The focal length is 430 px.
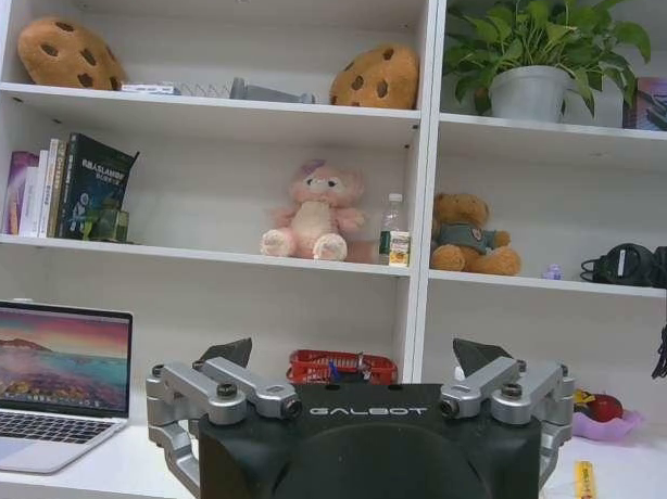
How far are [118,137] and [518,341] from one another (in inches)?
47.99

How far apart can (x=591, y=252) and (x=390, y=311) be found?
0.561 metres

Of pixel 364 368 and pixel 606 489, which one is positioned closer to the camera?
pixel 606 489

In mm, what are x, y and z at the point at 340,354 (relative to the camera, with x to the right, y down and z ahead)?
(19, 275, 1112)

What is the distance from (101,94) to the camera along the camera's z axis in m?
0.941

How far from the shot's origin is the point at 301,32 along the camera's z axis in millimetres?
1177

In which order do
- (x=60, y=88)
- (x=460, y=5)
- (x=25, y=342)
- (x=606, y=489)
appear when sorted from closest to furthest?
(x=606, y=489) < (x=25, y=342) < (x=60, y=88) < (x=460, y=5)

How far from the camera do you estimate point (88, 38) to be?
1.055m

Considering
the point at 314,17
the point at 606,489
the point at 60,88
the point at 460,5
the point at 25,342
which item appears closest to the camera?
the point at 606,489

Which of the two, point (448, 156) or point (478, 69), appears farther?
point (448, 156)

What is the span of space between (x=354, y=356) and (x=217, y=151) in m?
0.666

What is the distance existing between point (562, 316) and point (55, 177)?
4.282ft

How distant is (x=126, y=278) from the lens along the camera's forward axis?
115.4cm

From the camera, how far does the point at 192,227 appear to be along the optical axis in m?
1.157

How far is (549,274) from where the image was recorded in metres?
0.974

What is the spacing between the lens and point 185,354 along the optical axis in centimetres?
113.3

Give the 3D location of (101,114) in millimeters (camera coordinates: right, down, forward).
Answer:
(-576, -336, 1049)

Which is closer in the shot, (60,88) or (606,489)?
(606,489)

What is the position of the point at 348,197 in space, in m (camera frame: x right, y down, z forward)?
(0.036, -0.127, 1.052)

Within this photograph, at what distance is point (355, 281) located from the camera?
1.133m

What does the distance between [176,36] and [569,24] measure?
3.287ft

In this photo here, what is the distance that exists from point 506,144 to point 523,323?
0.467 meters

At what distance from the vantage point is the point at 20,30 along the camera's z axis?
99.0 cm
